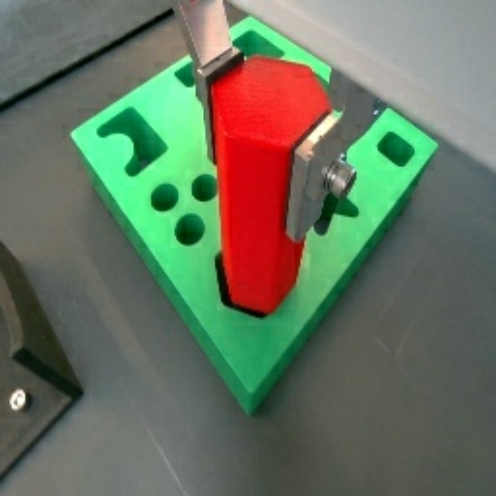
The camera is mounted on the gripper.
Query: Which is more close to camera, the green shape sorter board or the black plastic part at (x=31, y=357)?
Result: Should be the black plastic part.
